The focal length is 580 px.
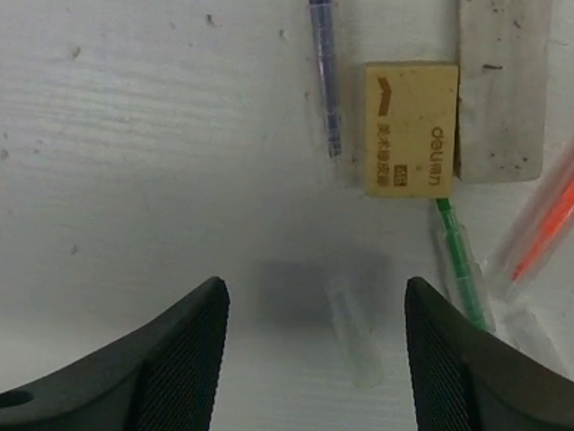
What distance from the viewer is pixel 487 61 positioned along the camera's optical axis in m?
0.13

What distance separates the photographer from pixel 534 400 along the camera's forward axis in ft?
0.24

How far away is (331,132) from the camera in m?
0.15

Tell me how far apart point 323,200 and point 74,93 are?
0.07 m

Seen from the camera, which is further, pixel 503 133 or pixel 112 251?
pixel 112 251

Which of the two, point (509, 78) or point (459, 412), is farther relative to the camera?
point (509, 78)

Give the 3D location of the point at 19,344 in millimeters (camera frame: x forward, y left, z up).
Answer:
(186, 83, -40)

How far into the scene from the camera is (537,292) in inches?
6.26

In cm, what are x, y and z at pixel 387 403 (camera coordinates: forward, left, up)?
(17.8, -3.2, -5.9)

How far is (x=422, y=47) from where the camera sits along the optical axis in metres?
0.14

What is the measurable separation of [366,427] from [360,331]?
3.6 cm

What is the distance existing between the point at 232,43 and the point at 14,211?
0.262 ft

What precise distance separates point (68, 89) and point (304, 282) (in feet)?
0.27

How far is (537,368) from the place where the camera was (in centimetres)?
8.8

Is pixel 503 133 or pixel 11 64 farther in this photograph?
pixel 11 64

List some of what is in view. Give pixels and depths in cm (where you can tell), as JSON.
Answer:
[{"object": "grey eraser", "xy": [503, 64], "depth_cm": 12.9}, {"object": "green pen", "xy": [456, 260], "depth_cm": 15.6}, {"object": "small clear pen cap", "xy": [354, 329]}, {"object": "tan eraser", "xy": [410, 130], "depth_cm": 13.6}, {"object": "grey pen", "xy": [319, 16], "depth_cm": 13.8}]

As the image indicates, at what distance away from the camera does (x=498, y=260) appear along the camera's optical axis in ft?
0.51

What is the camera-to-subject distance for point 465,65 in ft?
0.43
